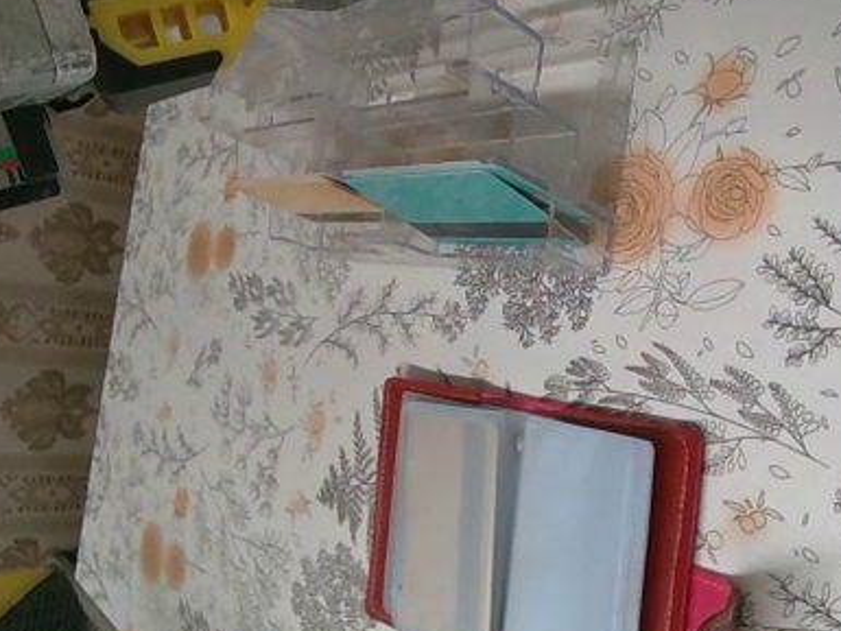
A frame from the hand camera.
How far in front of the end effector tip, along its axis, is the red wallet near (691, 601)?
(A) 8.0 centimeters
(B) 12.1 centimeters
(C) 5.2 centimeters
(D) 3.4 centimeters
B

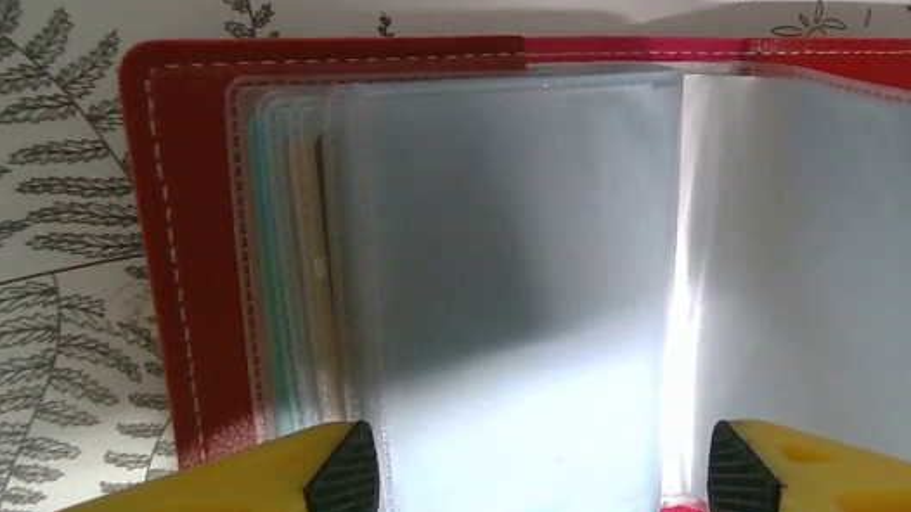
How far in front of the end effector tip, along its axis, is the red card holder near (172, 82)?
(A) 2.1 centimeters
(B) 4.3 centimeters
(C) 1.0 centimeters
A

